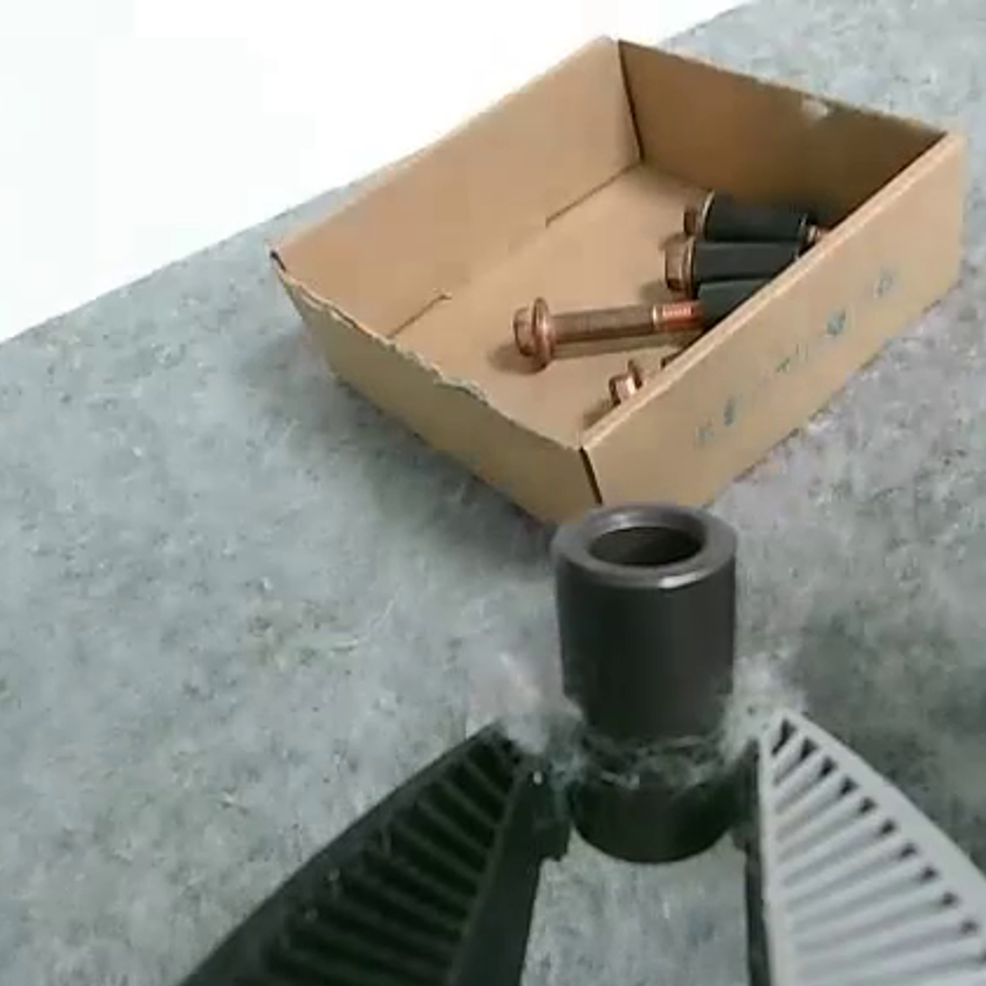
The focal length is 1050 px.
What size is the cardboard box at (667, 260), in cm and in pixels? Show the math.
Actual span ≈ 16.8 cm
Edges: (408, 423), (893, 118)
Apparent span = √((893 - 408)² + (423 - 118)²) = 573 px
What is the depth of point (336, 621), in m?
0.294
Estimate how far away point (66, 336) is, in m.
0.418
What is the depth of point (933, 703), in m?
0.241
